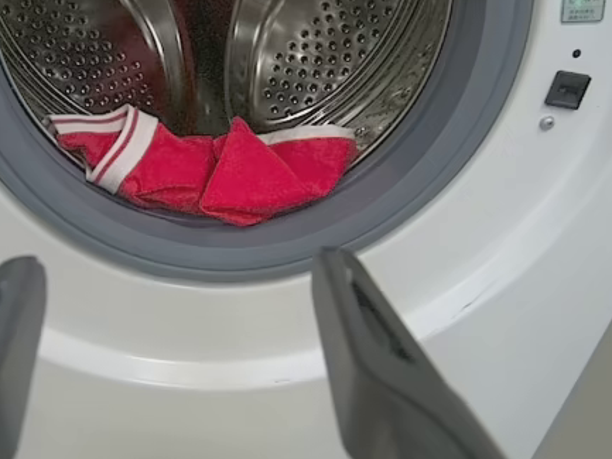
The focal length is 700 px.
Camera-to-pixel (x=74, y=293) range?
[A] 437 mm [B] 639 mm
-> [A] 437 mm
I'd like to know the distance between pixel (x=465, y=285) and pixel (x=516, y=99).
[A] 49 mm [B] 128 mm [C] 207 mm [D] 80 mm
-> [B] 128 mm
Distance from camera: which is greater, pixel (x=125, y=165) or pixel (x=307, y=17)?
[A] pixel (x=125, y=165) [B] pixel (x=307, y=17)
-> [B] pixel (x=307, y=17)
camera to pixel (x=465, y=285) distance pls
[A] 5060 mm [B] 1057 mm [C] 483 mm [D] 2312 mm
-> [C] 483 mm
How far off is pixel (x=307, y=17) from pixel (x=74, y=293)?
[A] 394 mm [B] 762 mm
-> [A] 394 mm
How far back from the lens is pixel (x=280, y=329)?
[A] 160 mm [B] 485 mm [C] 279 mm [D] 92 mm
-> [B] 485 mm
